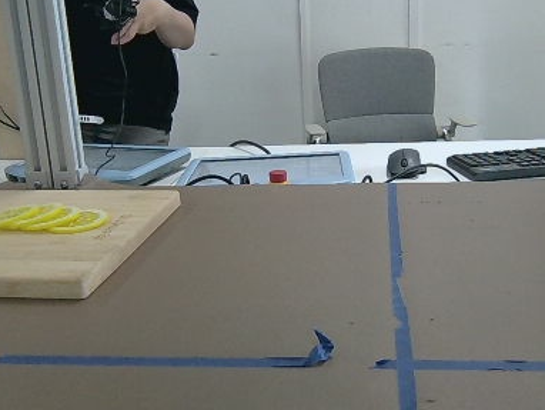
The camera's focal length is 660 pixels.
The z-distance from the camera to the surface at x=357, y=30 is 256.7 cm.
Given the surface at x=251, y=365 and the surface at x=343, y=85, the farther one from the lens is the surface at x=343, y=85.
Of the surface at x=86, y=219 and the surface at x=156, y=365, the one sitting further away is the surface at x=86, y=219.
In camera coordinates, the surface at x=440, y=312 has a depth of 45.8 cm.
From the lens, the surface at x=201, y=160 is about 123.9 cm away.
Measured point to point, the surface at x=201, y=160 and the surface at x=357, y=30 are 153.0 cm apart.
The actual distance between the surface at x=156, y=365 and the surface at x=86, y=219 is close to 25.8 cm.
